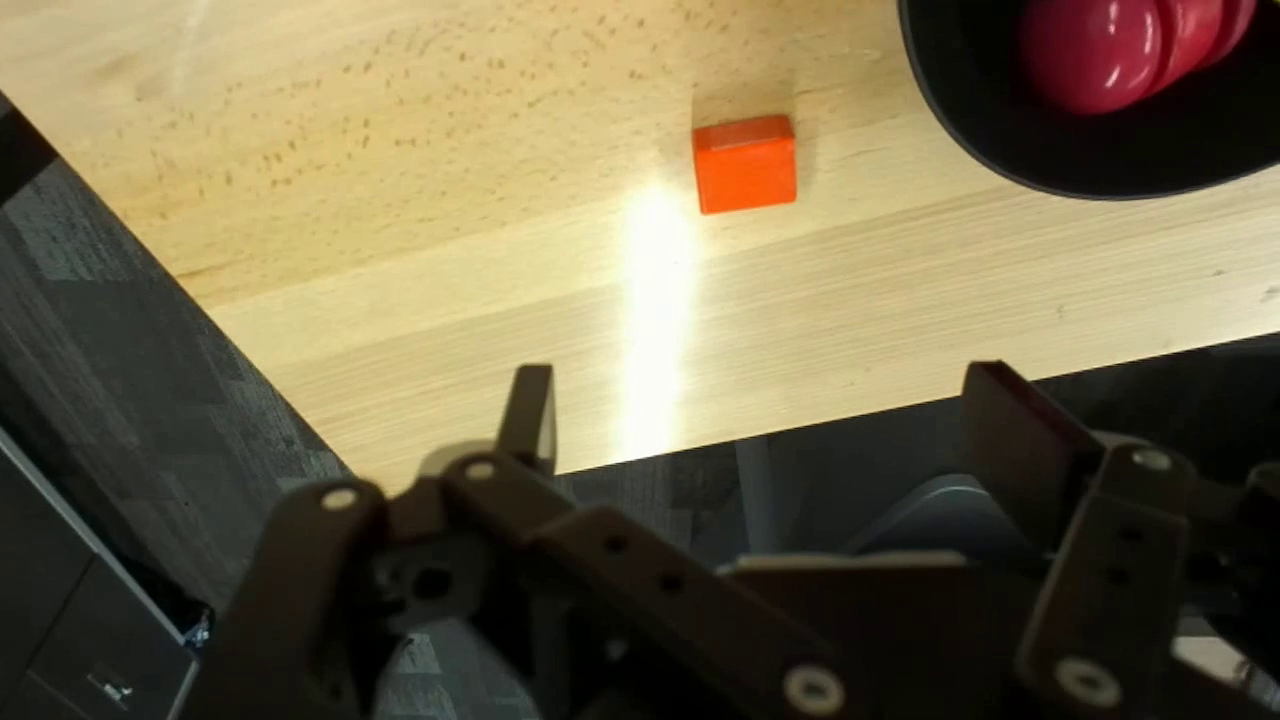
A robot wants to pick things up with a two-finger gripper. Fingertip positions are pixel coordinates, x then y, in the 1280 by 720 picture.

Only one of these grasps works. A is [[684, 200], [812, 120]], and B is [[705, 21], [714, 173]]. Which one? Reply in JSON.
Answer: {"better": "A", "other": "finger_hits_object"}

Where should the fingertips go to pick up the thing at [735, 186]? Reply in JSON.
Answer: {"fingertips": [[737, 96], [745, 213]]}

